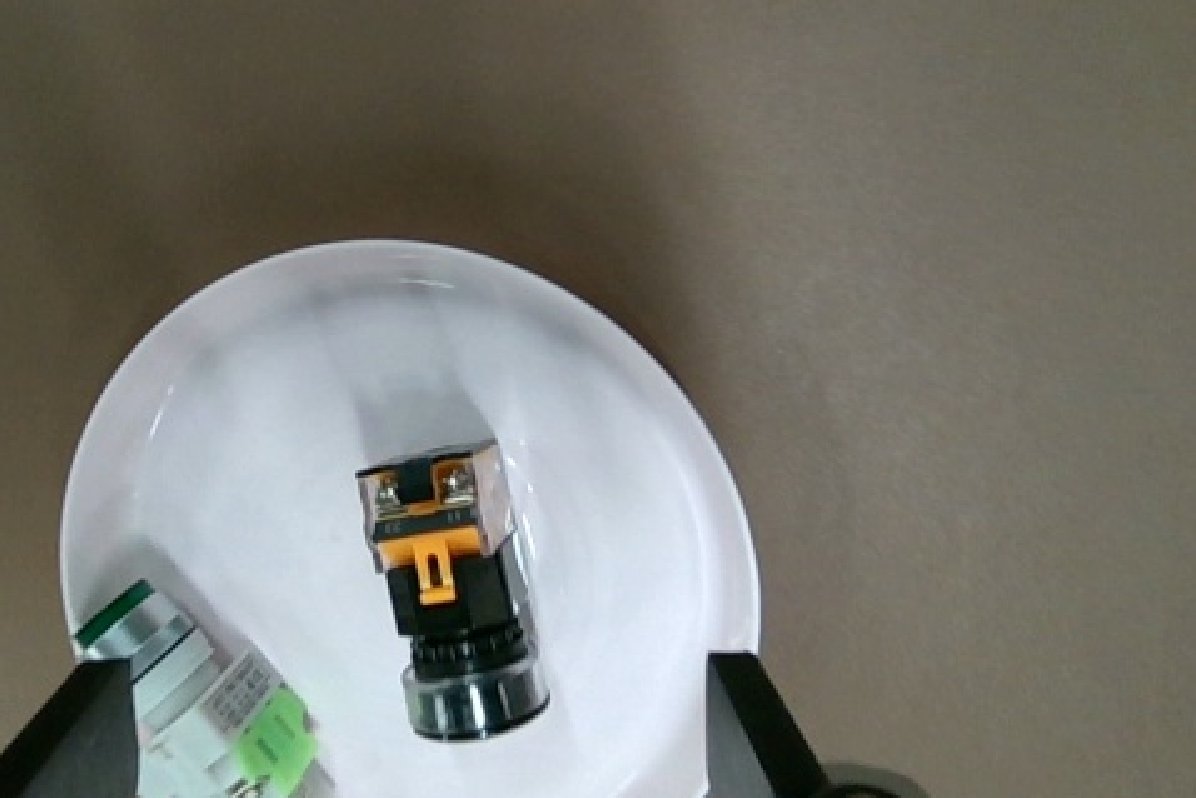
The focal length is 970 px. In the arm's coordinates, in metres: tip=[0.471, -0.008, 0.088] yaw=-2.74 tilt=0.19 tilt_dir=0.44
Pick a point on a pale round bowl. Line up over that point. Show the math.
Pale round bowl: at (304, 393)
Spot straight below the gripper: (486, 539)
Offset right in the image ≈ -0.055 m
Offset up in the image ≈ 0.028 m
Image right, in the arm's axes = (cos(yaw), sin(yaw)) = (cos(-2.74), sin(-2.74)) = (-0.920, -0.391)
Image up, in the arm's axes = (-sin(yaw), cos(yaw)) = (0.391, -0.920)
Move = offset right · image right + offset up · image up = -0.055 · (-0.920, -0.391) + 0.028 · (0.391, -0.920) = (0.062, -0.004) m
New position = tip + move = (0.471, -0.008) + (0.062, -0.004) = (0.533, -0.012) m
Distance to move = √(0.062² + (-0.004)²) = 0.062 m
Already lined up (within 0.02 m)? 0.062 ≥ 0.02, so no
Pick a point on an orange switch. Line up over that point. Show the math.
Orange switch: at (446, 579)
Spot straight below the gripper: (486, 539)
Offset right in the image ≈ -0.008 m
Offset up in the image ≈ -0.009 m
Image right, in the arm's axes = (cos(yaw), sin(yaw)) = (cos(-2.74), sin(-2.74)) = (-0.920, -0.391)
Image up, in the arm's axes = (-sin(yaw), cos(yaw)) = (0.391, -0.920)
Move = offset right · image right + offset up · image up = -0.008 · (-0.920, -0.391) + (-0.009) · (0.391, -0.920) = (0.004, 0.011) m
New position = tip + move = (0.471, -0.008) + (0.004, 0.011) = (0.475, 0.003) m
Distance to move = √(0.004² + 0.011²) = 0.012 m
Already lined up (within 0.02 m)? 0.012 < 0.02, so yes
